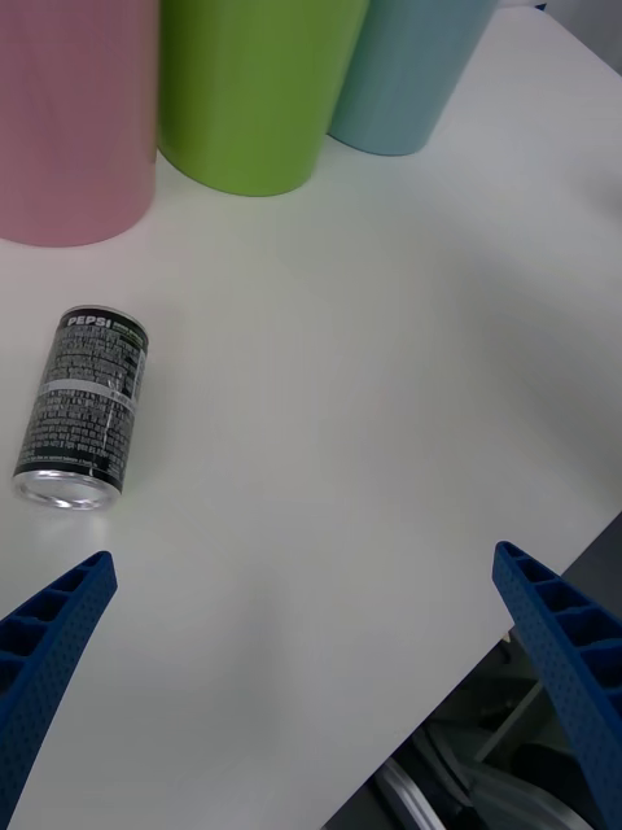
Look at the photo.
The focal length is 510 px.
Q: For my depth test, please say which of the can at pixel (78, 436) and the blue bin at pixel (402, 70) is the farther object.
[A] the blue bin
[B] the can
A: A
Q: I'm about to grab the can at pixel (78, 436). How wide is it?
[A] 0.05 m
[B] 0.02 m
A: A
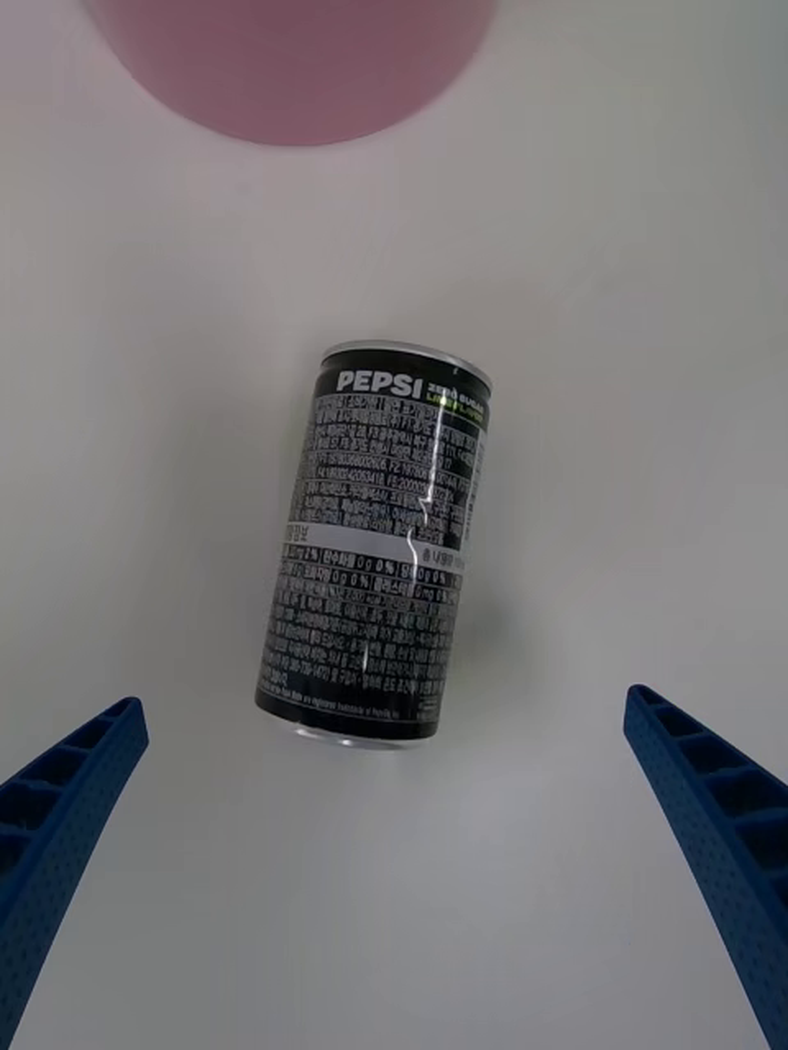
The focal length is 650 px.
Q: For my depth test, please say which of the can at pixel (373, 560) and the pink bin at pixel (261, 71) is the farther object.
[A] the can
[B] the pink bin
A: B
